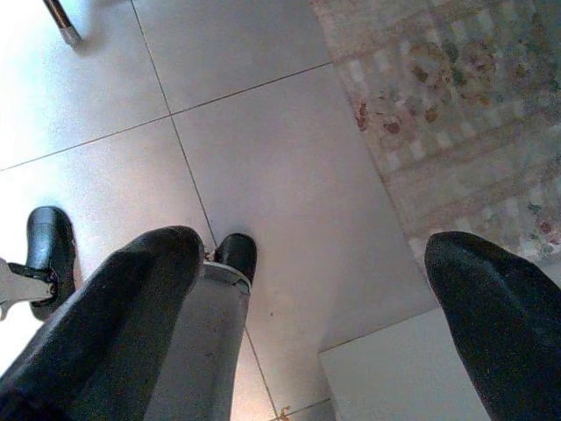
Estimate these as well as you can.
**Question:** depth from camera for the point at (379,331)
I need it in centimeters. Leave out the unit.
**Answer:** 64.6

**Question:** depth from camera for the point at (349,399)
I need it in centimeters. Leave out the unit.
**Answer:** 51.2

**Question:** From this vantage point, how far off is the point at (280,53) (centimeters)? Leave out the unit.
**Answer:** 62.9

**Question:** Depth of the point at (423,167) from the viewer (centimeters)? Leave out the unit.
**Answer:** 65.4

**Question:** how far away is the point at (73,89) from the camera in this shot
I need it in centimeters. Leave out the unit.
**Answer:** 60.4

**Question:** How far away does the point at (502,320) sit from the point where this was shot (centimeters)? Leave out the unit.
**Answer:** 6.9

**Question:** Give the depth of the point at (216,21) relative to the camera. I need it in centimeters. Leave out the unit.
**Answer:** 61.8

